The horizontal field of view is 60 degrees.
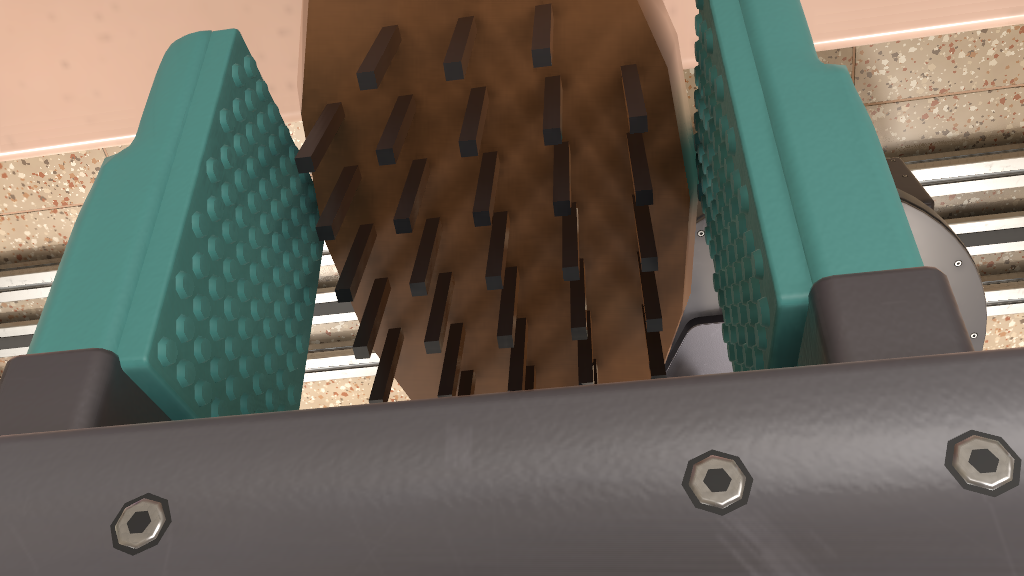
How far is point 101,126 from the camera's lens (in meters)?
0.309

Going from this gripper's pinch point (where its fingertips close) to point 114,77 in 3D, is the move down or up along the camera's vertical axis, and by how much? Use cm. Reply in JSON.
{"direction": "up", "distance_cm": 4.4}

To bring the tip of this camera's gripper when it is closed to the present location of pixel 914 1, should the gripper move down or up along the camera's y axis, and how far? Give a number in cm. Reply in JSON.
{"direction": "up", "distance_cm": 6.1}

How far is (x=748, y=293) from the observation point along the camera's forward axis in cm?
9.6

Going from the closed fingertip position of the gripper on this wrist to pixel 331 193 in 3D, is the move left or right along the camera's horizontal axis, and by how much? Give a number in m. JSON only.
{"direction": "left", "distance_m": 0.021}

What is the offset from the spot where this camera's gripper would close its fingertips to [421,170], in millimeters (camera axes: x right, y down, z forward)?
(-9, 10, -4)

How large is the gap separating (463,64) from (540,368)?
2.37 inches

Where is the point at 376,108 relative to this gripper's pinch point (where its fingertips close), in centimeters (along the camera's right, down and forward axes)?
(-1.5, 0.2, -0.4)

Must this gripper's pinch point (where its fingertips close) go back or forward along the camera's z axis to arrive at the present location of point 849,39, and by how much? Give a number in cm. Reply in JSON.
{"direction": "forward", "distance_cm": 15.2}

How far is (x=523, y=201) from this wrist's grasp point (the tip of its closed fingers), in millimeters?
15

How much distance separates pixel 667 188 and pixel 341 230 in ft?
0.161

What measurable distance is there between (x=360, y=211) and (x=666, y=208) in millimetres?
45

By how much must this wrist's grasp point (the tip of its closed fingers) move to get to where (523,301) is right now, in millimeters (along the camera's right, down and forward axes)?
(5, 29, 12)

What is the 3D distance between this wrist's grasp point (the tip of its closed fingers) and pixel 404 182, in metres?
0.017

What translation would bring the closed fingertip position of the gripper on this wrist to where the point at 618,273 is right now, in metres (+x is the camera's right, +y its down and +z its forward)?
(0.020, 0.024, 0.008)

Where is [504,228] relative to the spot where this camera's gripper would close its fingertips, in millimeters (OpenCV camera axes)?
(2, 18, -1)

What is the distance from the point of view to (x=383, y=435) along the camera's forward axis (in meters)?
0.069

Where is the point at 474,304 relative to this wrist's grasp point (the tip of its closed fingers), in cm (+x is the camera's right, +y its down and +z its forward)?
(-0.2, 2.9, 1.3)

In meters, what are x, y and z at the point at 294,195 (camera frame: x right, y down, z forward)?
(-0.032, -0.014, 0.132)

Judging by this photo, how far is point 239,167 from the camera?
11.3 cm
